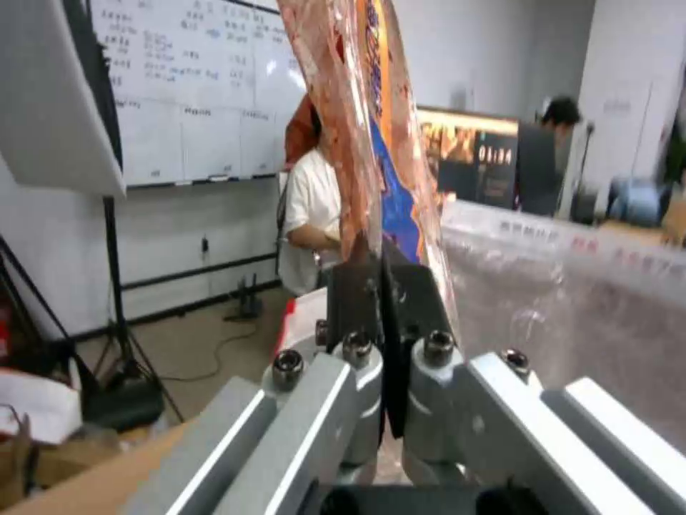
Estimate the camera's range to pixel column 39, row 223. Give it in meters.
2.08 metres.
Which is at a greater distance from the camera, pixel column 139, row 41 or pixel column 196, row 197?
Pixel column 196, row 197.
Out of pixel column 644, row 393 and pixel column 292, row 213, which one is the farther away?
Pixel column 292, row 213.
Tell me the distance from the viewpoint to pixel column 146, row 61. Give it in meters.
2.22 metres.
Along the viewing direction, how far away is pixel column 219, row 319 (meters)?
2.83 metres.
